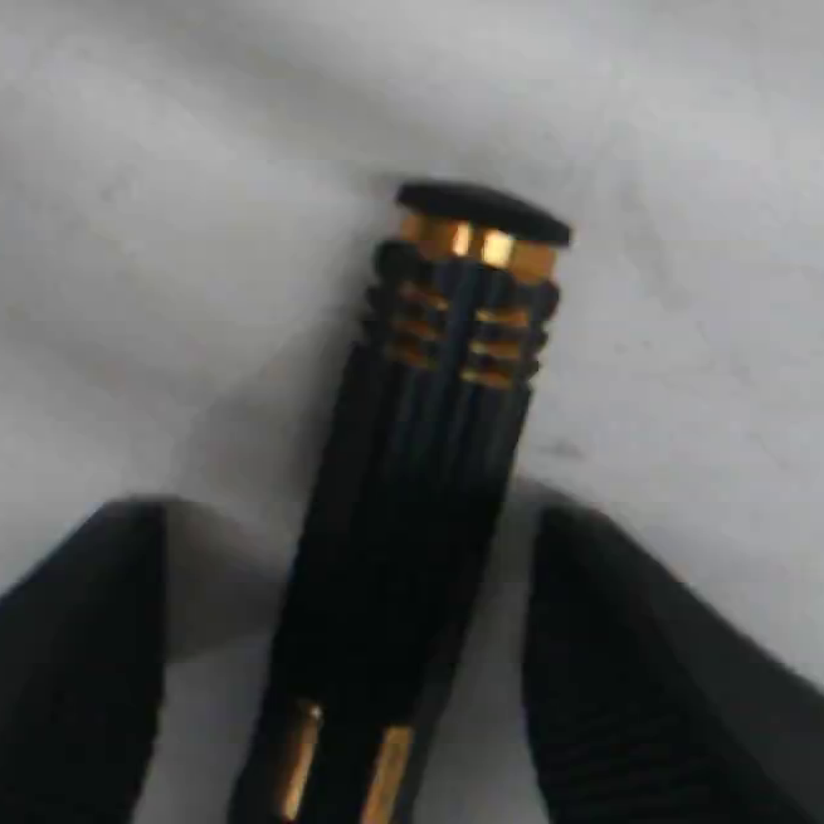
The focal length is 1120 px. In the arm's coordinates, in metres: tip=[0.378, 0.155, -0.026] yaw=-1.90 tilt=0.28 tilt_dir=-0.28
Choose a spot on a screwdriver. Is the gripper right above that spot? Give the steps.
Screwdriver: pixel (440, 422)
Spot straight below the gripper: (348, 590)
Offset right in the picture ~ 0.009 m
Offset up in the picture ~ 0.021 m
Picture right, in the arm's axes = (cos(yaw), sin(yaw)) = (cos(-1.90), sin(-1.90)) = (-0.323, -0.946)
Picture up, in the arm's axes = (-sin(yaw), cos(yaw)) = (0.946, -0.323)
Move = offset right * picture right + offset up * picture up = 0.009 * (-0.323, -0.946) + 0.021 * (0.946, -0.323) = (0.017, -0.015) m
Goal = tip + move = (0.378, 0.155) + (0.017, -0.015) = (0.395, 0.140) m
Distance to move = sqrt(0.017**2 + (-0.015)**2) = 0.023 m
Lined up (within 0.02 m)? 0.023 >= 0.02, so no
